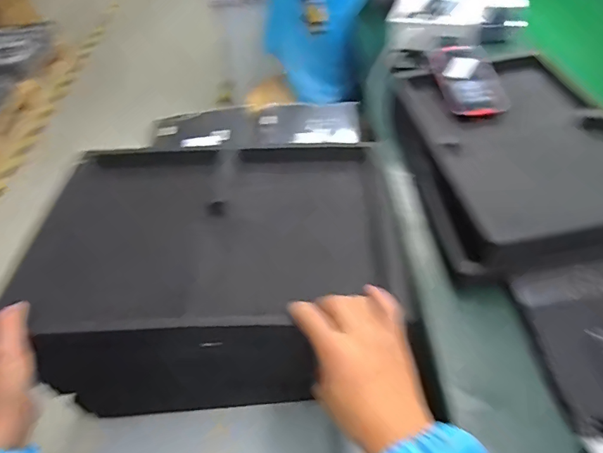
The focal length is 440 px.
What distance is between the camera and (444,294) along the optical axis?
0.57 metres

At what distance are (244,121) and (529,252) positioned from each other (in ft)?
1.81

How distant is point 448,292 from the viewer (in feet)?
1.88

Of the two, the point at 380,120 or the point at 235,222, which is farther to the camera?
the point at 380,120

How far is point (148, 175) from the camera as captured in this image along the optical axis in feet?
2.01

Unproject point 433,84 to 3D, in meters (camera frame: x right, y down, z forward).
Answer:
(0.230, -0.248, 0.756)

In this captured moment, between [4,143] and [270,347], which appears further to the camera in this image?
[4,143]

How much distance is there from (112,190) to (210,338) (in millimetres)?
270

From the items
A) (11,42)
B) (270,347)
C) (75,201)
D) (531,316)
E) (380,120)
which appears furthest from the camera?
(11,42)

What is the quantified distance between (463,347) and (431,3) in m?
0.74

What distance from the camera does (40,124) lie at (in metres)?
2.08

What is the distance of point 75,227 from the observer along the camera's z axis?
0.57 meters

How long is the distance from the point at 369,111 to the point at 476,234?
1.155ft

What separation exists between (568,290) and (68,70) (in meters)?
2.52

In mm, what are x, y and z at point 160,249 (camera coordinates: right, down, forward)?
(-173, 28, 553)

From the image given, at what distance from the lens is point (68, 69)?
2.30m

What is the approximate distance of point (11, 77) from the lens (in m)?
2.10

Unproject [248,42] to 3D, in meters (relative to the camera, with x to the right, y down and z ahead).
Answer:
(-0.223, -0.783, 1.883)

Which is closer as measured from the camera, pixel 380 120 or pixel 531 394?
pixel 531 394

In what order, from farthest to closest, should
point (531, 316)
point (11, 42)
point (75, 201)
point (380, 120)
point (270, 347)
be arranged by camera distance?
point (11, 42) → point (380, 120) → point (75, 201) → point (531, 316) → point (270, 347)

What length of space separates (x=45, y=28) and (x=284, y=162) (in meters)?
2.33

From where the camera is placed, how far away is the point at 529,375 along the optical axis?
48.7 centimetres

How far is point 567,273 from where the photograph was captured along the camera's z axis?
532 mm
